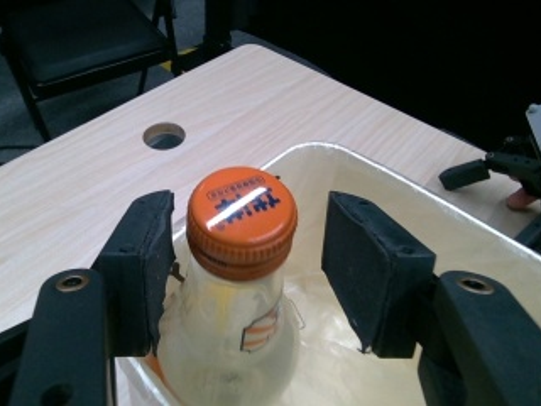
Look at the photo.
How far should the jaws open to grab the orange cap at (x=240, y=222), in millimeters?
27 mm
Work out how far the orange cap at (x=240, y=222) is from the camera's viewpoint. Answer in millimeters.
87 mm
